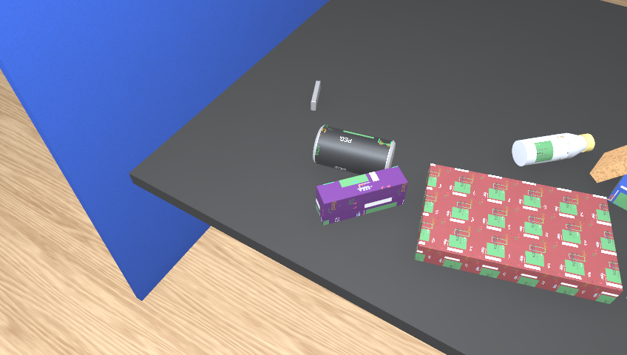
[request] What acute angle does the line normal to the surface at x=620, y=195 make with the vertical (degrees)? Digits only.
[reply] 90
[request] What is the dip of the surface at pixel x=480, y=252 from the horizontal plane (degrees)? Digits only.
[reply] 0
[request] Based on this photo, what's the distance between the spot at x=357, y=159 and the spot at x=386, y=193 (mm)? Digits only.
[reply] 73
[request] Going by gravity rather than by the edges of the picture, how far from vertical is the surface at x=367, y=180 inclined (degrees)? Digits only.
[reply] 90
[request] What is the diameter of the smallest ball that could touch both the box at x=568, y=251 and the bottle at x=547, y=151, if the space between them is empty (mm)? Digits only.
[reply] 57
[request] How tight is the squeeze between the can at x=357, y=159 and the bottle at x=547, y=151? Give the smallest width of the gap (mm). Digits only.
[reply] 204
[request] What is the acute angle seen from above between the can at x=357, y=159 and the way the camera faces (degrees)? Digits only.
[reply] 72
